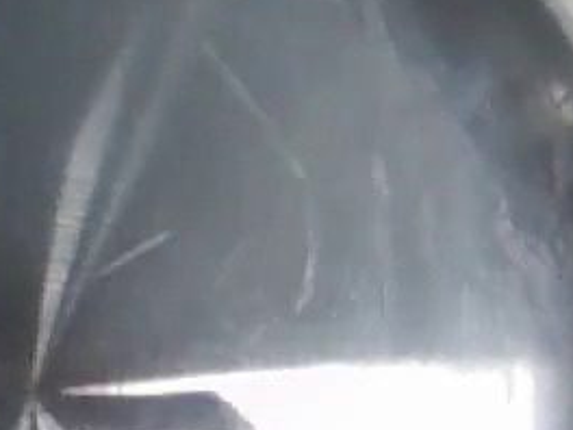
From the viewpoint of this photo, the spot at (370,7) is 9 inches away.
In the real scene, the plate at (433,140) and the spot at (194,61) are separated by 2 inches, point to point.
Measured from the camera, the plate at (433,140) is 9 inches away.
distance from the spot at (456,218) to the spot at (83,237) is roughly 3 inches
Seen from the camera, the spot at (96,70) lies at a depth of 8 inches.
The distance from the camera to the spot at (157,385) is 8 inches.
